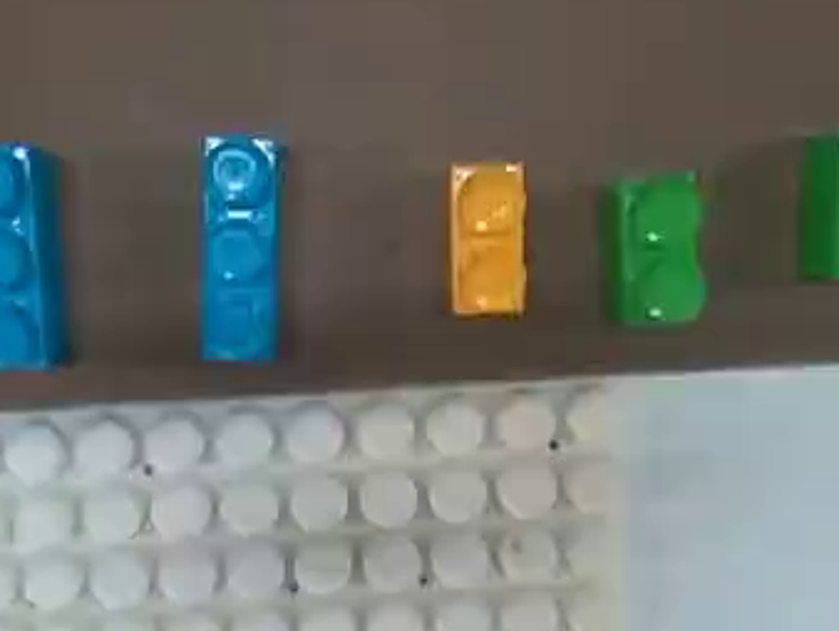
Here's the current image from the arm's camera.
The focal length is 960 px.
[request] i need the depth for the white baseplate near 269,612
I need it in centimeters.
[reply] 45.0 cm
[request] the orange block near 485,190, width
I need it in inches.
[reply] 1.2 in
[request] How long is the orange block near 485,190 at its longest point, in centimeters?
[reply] 6.0 cm
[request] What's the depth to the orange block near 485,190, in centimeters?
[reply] 38.9 cm
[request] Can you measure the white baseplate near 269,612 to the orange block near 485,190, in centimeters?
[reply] 21.2 cm
